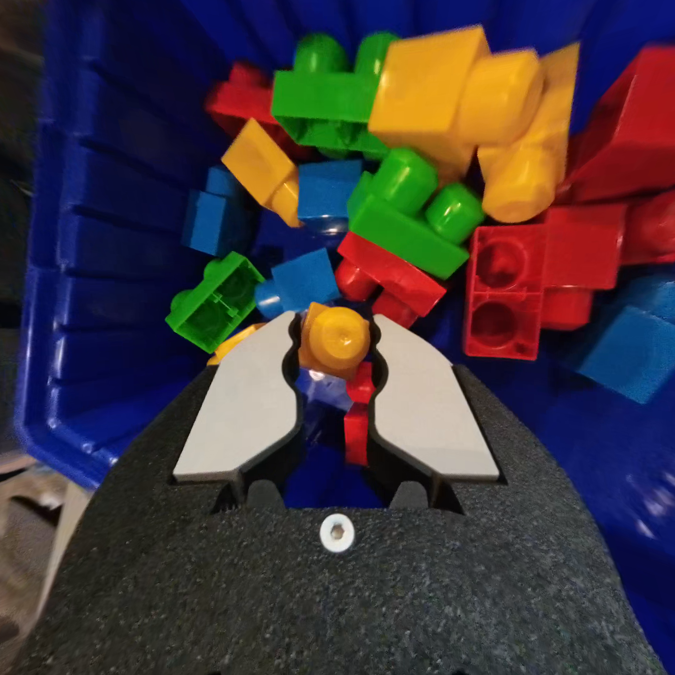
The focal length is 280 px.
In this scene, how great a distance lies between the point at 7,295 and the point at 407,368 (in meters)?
0.363

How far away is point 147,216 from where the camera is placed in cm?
17.0

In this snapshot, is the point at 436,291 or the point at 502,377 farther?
the point at 502,377

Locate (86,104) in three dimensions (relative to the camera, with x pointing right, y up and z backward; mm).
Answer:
(-116, 108, -131)

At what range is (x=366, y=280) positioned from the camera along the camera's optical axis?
0.547ft

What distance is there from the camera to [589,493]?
0.574 ft

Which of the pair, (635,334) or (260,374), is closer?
(260,374)

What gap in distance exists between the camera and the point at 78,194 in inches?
5.45

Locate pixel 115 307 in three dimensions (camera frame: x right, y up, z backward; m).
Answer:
(-0.135, 0.018, -0.171)

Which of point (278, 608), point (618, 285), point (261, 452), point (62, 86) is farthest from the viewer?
point (618, 285)

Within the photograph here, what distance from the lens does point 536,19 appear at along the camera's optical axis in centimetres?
10.5

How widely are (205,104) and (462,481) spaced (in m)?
0.238

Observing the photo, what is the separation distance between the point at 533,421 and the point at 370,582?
0.594 ft

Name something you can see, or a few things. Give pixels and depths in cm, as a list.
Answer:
- blue bin (120,204): 15.5 cm
- yellow block (336,343): 11.7 cm
- red block (356,420): 17.4 cm

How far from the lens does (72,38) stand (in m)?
0.124

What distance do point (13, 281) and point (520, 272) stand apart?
40.3cm

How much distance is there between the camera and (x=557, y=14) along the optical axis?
0.102 m

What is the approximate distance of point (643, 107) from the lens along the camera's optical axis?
0.099 m
